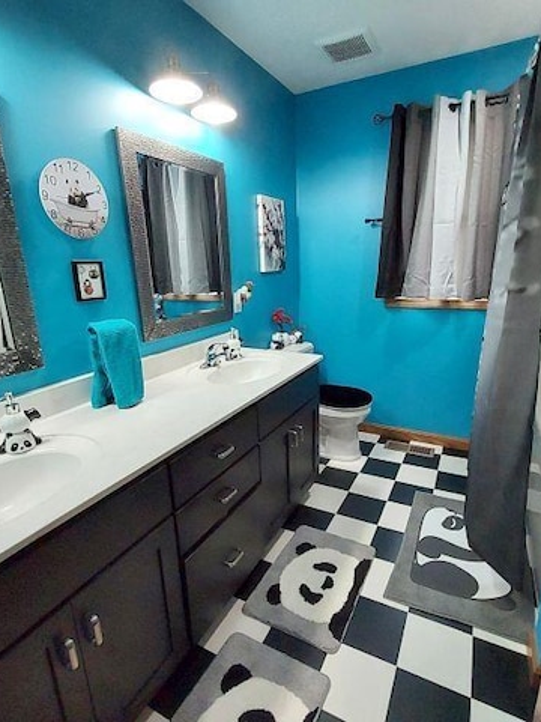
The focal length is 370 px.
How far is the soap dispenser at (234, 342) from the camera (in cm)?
183.3
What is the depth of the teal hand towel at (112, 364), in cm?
126.8
